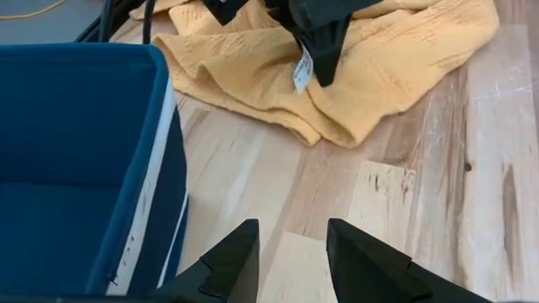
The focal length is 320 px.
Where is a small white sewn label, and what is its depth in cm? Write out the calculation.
Location: (304, 70)
Edge pixels: (297, 91), (309, 54)
Apparent size = sqrt((309 - 297)^2 + (91 - 54)^2) = 39 px
Actual size: about 3.4 cm
Depth = focal length * actual size / apparent size = 320 * 3.4 / 39 = 27.9 cm
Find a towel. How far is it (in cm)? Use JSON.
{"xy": [416, 35], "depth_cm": 32.5}
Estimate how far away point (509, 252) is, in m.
0.22
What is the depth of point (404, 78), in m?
0.31
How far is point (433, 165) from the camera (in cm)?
26.9
